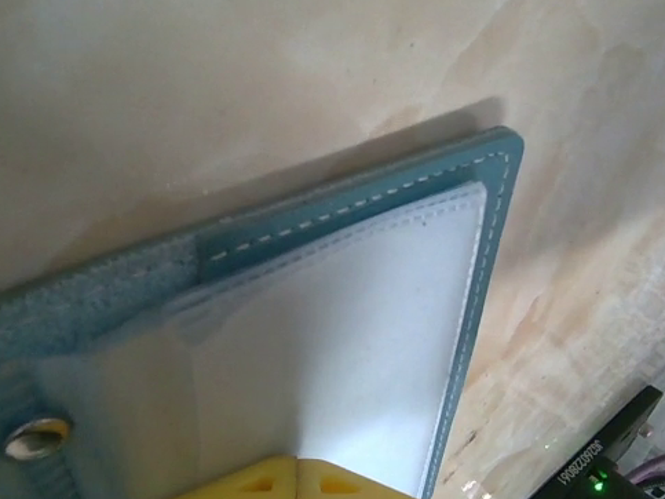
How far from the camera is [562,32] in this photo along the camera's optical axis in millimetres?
94

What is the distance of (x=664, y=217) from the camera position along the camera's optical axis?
0.192 meters

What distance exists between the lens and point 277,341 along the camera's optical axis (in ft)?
0.251

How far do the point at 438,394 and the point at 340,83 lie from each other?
0.085 meters

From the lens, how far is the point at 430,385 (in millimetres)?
121

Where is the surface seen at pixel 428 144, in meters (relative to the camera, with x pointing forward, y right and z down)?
(0.084, 0.014, -0.016)

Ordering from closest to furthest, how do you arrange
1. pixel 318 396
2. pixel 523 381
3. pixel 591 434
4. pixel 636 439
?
1. pixel 318 396
2. pixel 523 381
3. pixel 591 434
4. pixel 636 439

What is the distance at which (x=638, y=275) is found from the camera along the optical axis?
21.0 centimetres

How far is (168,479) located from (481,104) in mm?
73

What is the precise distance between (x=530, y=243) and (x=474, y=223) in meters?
0.033

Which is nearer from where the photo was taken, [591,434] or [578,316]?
[578,316]

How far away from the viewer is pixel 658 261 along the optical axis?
0.220 metres

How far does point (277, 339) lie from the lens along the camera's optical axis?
0.076 m

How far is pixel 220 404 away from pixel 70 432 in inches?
0.83

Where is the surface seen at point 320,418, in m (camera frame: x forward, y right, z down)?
(0.094, -0.002, 0.030)

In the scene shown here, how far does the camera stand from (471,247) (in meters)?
0.104

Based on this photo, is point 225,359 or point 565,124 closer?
point 225,359

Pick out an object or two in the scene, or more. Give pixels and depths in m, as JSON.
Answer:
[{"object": "small round metal snap", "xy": [35, 434], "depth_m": 0.056}, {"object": "card holder", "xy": [474, 228], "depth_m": 0.101}]
